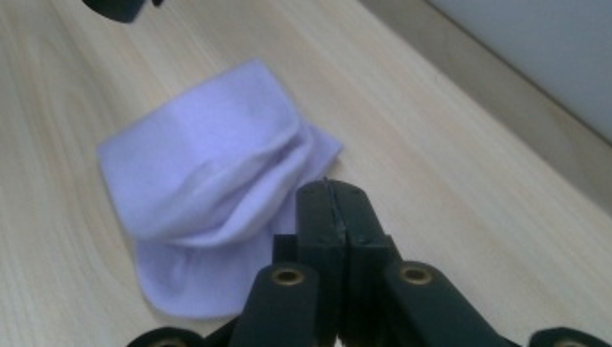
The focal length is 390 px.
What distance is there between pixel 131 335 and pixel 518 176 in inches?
6.81

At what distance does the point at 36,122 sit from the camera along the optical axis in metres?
0.19

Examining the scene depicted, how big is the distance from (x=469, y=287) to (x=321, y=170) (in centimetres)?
7.6

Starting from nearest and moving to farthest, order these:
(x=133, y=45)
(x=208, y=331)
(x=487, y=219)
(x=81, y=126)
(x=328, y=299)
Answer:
1. (x=328, y=299)
2. (x=208, y=331)
3. (x=487, y=219)
4. (x=81, y=126)
5. (x=133, y=45)

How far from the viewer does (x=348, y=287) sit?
6.4 cm

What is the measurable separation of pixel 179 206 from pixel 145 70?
9.8 centimetres

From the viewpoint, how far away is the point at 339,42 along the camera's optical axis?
21.5 centimetres

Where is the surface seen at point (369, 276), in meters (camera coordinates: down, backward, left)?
(0.017, -0.064, -0.010)

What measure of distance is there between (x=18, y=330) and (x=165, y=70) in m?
0.14

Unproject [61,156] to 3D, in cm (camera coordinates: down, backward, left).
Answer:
(-0.8, -17.9, 11.6)

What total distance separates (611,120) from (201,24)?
8.16 inches

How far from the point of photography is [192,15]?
0.23m

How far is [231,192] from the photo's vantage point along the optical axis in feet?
0.48

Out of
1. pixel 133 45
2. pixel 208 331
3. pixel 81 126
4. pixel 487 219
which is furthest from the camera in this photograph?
pixel 133 45

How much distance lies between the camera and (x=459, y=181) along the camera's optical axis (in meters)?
0.17

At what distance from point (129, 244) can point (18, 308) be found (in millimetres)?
47

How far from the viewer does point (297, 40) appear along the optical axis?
8.51 inches

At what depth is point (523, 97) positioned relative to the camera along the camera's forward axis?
0.643ft

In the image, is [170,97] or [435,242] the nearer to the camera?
[435,242]

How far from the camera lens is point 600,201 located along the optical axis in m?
0.17

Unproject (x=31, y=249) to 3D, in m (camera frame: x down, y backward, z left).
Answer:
(0.032, -0.157, 0.115)

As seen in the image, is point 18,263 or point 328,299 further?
point 18,263
